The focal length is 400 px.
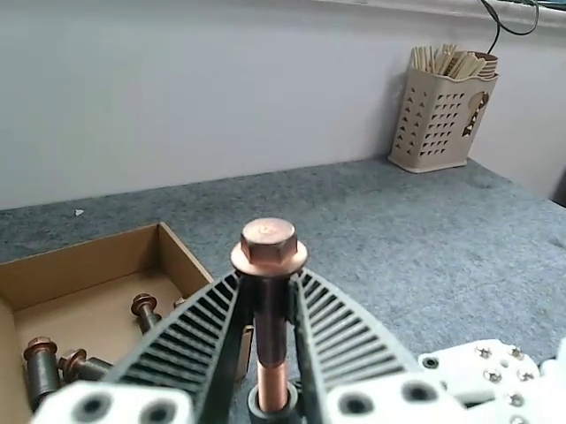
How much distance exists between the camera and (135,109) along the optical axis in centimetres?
45.8

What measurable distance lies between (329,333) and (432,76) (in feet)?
1.910

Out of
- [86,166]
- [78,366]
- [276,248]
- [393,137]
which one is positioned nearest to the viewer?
[276,248]

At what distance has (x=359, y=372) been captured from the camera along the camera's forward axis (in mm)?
83

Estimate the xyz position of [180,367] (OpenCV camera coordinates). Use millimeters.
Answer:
(-22, 34, 87)

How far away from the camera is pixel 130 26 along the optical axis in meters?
0.413

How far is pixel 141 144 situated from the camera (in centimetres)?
48.2

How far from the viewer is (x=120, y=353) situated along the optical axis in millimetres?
303

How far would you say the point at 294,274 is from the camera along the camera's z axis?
11.9 cm

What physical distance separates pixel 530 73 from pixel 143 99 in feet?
2.295

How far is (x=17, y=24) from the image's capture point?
0.365m

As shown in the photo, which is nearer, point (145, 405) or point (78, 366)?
point (145, 405)

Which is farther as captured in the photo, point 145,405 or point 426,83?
point 426,83

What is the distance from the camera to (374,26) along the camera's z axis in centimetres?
56.0

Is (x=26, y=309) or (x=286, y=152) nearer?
(x=26, y=309)

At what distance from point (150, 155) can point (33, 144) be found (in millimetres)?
124

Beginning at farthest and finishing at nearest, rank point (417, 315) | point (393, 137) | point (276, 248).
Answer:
point (393, 137)
point (417, 315)
point (276, 248)

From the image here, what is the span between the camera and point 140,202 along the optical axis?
0.489 meters

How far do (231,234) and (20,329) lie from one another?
0.214 m

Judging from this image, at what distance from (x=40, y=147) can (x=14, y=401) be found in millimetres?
286

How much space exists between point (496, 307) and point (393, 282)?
0.333 feet

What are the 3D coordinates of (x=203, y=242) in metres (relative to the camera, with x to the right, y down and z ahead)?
(-0.086, 0.032, 0.435)

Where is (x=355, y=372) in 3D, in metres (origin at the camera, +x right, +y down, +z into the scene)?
(0.015, 0.033, 0.083)
